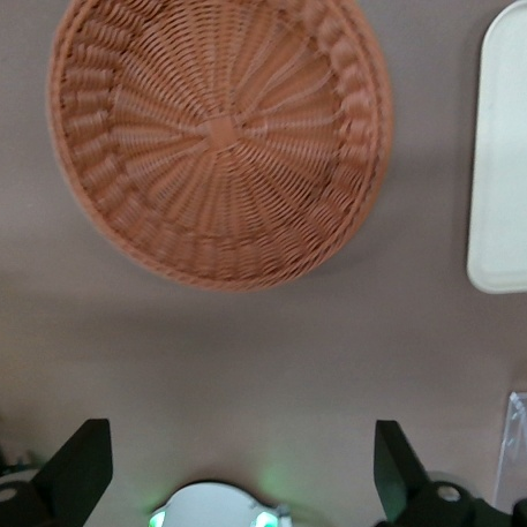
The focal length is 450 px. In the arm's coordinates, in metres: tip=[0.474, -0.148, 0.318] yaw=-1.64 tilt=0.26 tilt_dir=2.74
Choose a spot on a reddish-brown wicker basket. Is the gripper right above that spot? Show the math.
Reddish-brown wicker basket: pixel (221, 127)
Spot straight below the gripper: (292, 210)
Error right in the image ≈ -0.066 m
Error up in the image ≈ 0.079 m
Image right, in the arm's axes = (cos(yaw), sin(yaw)) = (cos(-1.64), sin(-1.64)) = (-0.069, -0.998)
Image up, in the arm's axes = (-sin(yaw), cos(yaw)) = (0.998, -0.069)
Move = error right × image right + error up × image up = -0.066 × (-0.069, -0.998) + 0.079 × (0.998, -0.069) = (0.083, 0.060) m
New position = tip + move = (0.474, -0.148) + (0.083, 0.060) = (0.557, -0.088) m
Length of the move = √(0.083² + 0.060²) = 0.102 m
Lined up (within 0.02 m)? 0.102 ≥ 0.02, so no
